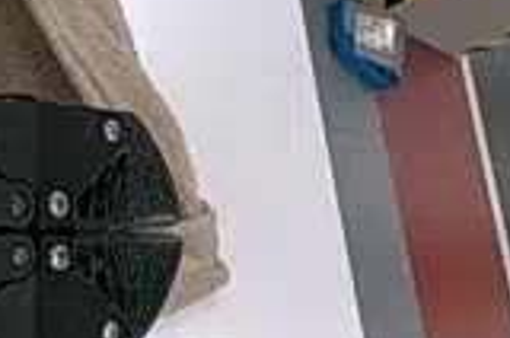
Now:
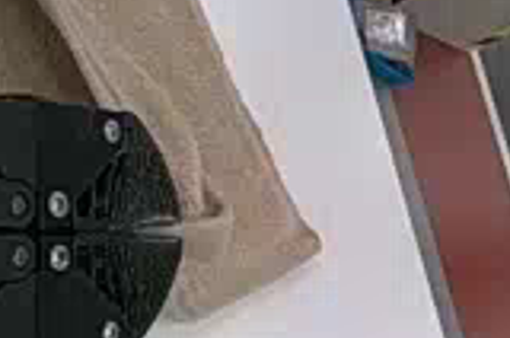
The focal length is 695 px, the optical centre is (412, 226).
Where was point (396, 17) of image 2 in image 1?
[386, 23]
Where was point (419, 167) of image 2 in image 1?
[398, 172]
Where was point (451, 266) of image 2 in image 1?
[421, 272]
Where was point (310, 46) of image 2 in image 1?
[268, 110]
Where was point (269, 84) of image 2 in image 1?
[221, 152]
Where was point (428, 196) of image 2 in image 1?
[405, 201]
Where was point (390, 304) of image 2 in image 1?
out of view
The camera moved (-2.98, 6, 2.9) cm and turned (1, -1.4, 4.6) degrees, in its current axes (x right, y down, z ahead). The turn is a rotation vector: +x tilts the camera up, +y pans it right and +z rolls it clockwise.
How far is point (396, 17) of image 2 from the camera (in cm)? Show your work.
Same point in image 1: (386, 23)
Lens distortion: small
With the camera's turn undone = (386, 23) rotated by (-1, 1.4, -4.6) degrees = (387, 38)
Disparity in y = 38 - 17 = 21 px
Pixels from centre = 38 - 226 = -188 px
Depth = (focal length × move down - pixels from centre × move ahead) / disparity = (695 × 6 - (-188) × 2.9) / 21 = (4170 - (-545.2)) / 21 = 4715.2 / 21 = 224.5 cm
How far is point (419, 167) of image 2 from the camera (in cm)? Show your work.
Same point in image 1: (398, 172)
Lens distortion: small
With the camera's turn undone = (398, 172) rotated by (-1, 1.4, -4.6) degrees = (411, 185)
Disparity in y = 185 - 167 = 18 px
Pixels from centre = 185 - 226 = -41 px
Depth = (focal length × move down - pixels from centre × move ahead) / disparity = (695 × 6 - (-41) × 2.9) / 18 = (4170 - (-118.9)) / 18 = 4288.9 / 18 = 238.3 cm
